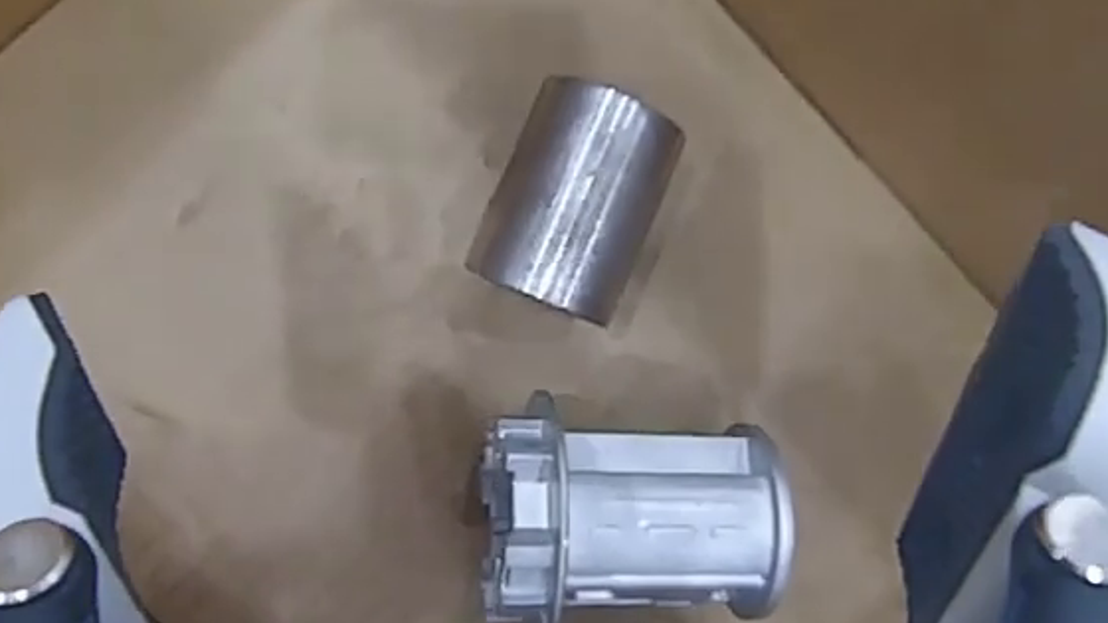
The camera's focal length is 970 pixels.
Looking at the picture, what's the actual width of the smooth steel sleeve? -> around 0.037 meters
What is the real-world size of the smooth steel sleeve at its longest? -> around 0.052 meters
